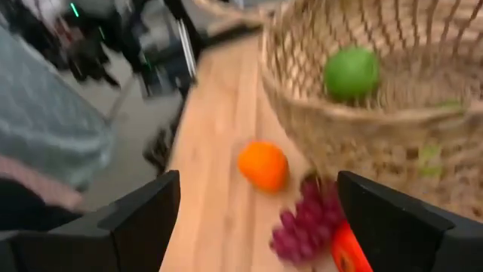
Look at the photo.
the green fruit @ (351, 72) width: 84 mm
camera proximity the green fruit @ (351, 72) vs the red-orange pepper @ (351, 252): The red-orange pepper
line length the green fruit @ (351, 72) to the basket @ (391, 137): 224 mm
